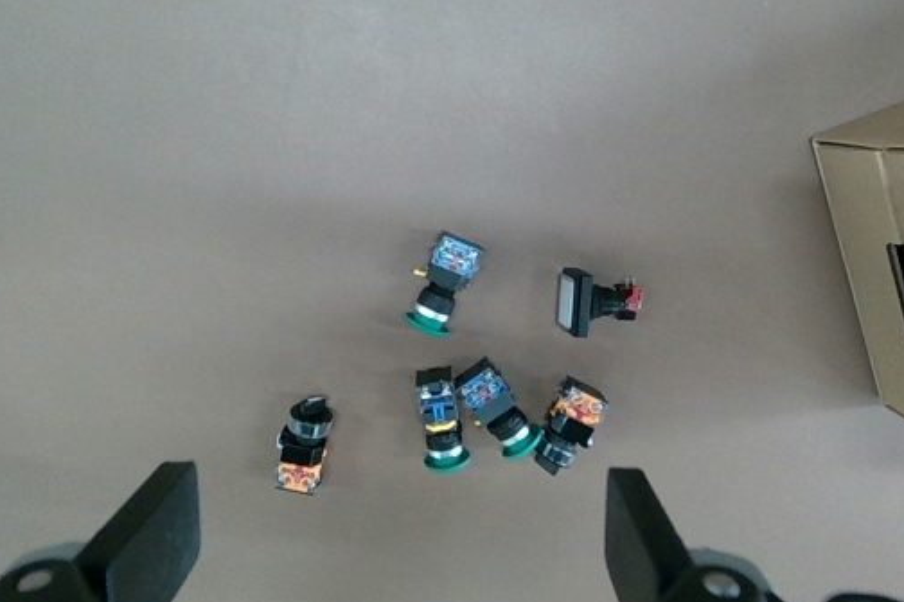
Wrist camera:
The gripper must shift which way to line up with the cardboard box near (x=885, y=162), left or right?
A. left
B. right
B. right

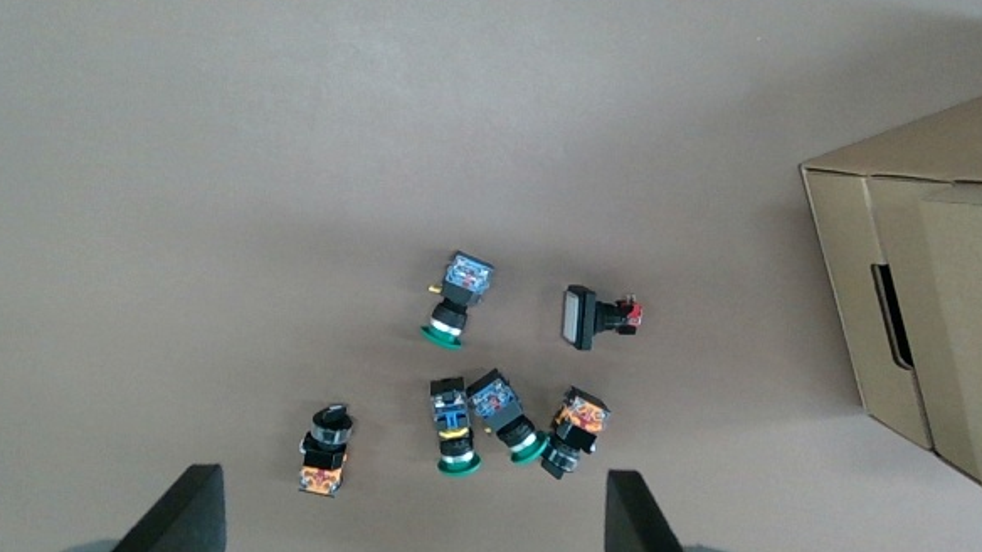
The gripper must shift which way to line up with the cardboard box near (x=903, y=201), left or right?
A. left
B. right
B. right

